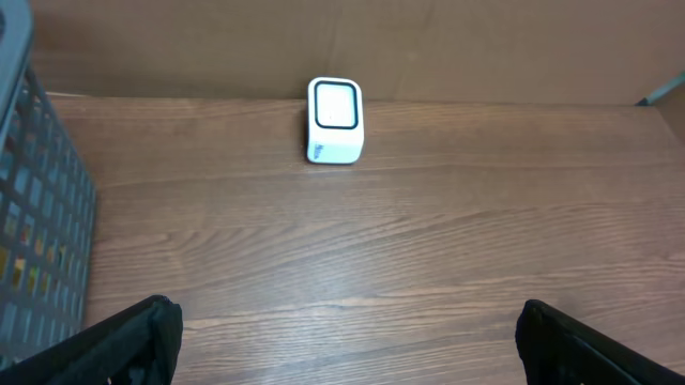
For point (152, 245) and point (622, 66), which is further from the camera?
point (622, 66)

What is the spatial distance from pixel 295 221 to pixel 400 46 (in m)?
0.346

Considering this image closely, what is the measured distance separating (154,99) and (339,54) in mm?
327

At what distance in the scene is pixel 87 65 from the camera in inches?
21.16

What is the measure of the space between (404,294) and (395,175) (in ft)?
0.684

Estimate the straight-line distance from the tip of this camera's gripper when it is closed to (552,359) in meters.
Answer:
0.052

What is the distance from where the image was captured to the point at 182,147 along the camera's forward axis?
0.562m

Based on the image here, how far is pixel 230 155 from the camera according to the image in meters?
0.573

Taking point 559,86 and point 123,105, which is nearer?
point 123,105

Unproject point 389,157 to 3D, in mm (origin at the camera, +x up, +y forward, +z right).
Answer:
(65, 638, 83)

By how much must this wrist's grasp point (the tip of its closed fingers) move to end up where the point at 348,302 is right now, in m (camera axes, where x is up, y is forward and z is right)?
(-0.123, 0.405, 0.008)

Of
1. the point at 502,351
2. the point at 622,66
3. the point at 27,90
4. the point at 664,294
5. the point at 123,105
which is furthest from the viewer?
the point at 622,66

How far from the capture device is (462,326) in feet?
1.697

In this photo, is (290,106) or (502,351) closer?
(502,351)

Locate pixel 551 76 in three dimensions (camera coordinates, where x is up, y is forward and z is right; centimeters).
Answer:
(24.4, 71.8, 43.3)

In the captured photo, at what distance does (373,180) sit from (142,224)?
362mm

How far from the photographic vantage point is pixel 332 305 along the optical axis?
1.617ft

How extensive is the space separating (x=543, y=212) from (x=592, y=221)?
108 millimetres

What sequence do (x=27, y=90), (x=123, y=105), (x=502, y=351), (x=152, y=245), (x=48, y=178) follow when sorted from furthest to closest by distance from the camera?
(x=123, y=105) > (x=502, y=351) > (x=152, y=245) > (x=48, y=178) > (x=27, y=90)

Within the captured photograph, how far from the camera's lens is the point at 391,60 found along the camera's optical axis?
617mm

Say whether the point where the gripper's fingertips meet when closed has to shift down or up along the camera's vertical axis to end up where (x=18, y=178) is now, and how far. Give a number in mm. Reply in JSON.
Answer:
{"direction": "up", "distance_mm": 46}

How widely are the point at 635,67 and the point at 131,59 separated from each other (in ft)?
3.208

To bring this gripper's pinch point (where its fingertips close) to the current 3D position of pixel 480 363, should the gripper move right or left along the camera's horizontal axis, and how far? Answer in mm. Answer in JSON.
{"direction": "right", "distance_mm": 197}

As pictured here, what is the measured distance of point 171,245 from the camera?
0.485 meters

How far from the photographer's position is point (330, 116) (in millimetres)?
561

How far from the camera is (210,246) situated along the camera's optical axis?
1.630 feet

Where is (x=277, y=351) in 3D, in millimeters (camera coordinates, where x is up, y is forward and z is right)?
(-206, 451, -86)
